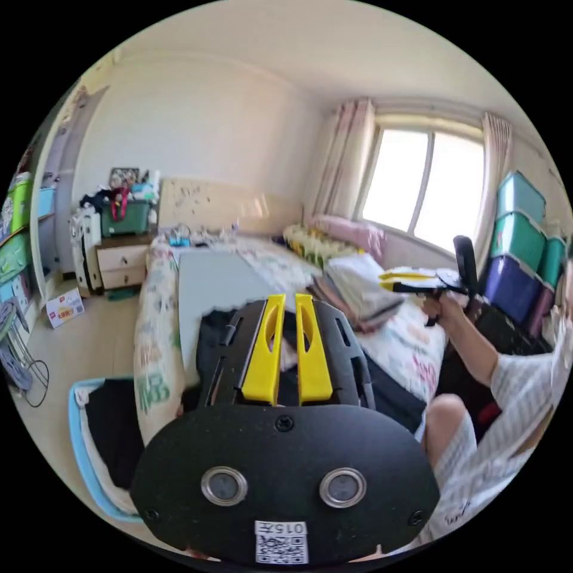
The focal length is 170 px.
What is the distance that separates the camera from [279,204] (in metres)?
2.18

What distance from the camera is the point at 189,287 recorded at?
689 mm

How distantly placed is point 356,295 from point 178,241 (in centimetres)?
139.7

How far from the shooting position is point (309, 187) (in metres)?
2.22

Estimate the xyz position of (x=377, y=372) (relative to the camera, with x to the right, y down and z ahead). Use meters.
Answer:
(0.307, 0.278, 0.496)

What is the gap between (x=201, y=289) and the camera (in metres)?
0.70

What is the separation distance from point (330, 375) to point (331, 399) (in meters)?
0.01

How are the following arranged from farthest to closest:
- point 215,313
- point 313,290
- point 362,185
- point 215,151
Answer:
point 362,185, point 215,151, point 313,290, point 215,313

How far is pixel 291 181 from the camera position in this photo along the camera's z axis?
2133mm

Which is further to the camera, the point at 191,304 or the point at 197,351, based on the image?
the point at 191,304

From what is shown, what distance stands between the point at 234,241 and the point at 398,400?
5.832 feet

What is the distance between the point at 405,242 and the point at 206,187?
2252 mm

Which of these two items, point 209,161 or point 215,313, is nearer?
point 215,313

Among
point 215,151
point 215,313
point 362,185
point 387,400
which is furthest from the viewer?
point 362,185

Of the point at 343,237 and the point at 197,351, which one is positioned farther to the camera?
the point at 343,237

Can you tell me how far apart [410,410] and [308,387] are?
22.29 inches

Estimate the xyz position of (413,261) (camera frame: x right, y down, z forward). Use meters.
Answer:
(1.293, -0.323, 1.446)

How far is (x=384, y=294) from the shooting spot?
677mm

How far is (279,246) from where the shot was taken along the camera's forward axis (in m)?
1.86

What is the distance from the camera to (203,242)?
1.32 meters

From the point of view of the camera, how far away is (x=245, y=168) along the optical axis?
66.38 inches

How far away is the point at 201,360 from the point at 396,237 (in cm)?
196.8

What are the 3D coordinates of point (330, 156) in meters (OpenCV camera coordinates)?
(0.571, -1.854, 1.808)
